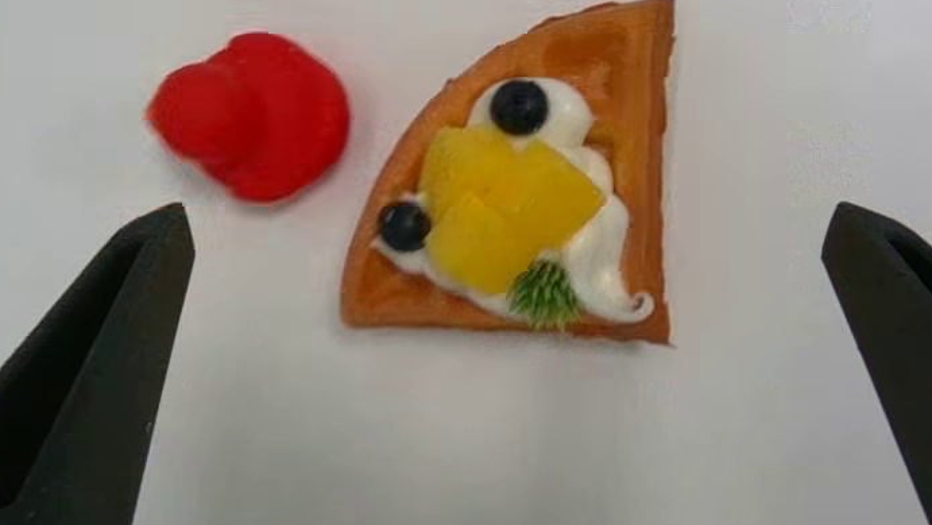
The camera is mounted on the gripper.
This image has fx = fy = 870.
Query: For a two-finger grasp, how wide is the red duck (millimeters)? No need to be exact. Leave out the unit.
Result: 46
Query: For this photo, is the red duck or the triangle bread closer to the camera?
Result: triangle bread
